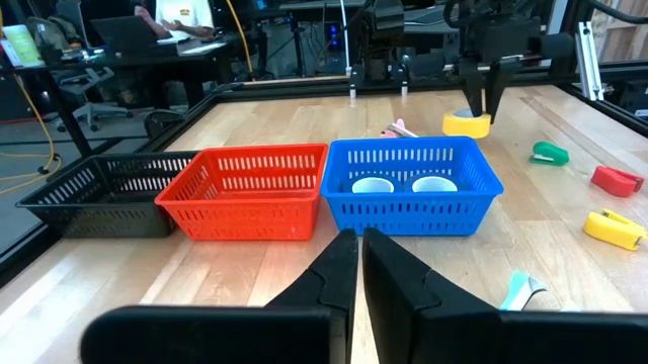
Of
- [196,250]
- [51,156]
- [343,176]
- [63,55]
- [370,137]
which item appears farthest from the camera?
[51,156]

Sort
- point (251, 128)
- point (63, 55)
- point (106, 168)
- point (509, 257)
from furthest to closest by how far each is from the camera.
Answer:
point (63, 55) → point (251, 128) → point (106, 168) → point (509, 257)

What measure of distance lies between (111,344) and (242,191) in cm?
37.9

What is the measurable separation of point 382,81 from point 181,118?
41.3cm

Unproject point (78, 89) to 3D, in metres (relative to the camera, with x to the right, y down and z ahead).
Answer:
(-2.390, -0.926, 3.115)

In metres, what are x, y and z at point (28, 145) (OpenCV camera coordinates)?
(-2.818, -0.383, 3.063)

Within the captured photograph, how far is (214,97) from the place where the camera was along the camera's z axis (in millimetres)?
746

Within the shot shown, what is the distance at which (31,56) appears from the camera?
6.409 ft

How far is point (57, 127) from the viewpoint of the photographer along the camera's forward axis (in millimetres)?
3288

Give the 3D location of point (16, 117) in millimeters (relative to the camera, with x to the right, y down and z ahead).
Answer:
(-3216, -704, 3362)

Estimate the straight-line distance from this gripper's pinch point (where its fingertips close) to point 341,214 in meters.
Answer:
0.191

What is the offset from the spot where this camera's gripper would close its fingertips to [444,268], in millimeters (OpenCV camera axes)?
(90, 52, 169)

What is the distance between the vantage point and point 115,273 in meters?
0.305

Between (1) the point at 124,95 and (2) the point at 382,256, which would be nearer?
(2) the point at 382,256

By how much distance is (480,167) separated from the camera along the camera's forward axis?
0.309 m

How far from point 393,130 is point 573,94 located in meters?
0.395

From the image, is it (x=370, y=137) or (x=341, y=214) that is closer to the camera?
(x=341, y=214)

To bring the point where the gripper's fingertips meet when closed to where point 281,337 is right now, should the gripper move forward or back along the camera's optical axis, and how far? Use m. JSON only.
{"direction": "back", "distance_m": 0.074}

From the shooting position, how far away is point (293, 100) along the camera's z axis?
72.2cm

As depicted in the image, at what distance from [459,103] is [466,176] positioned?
1.077ft

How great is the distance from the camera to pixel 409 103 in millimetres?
638

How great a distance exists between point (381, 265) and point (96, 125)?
411.2 cm

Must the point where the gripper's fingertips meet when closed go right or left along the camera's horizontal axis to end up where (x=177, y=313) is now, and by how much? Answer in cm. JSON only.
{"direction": "left", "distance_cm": 2.6}

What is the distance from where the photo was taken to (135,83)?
123.47 inches

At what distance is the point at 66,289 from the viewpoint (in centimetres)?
29.2

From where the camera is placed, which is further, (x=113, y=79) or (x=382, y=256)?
(x=113, y=79)

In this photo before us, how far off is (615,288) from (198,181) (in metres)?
0.394
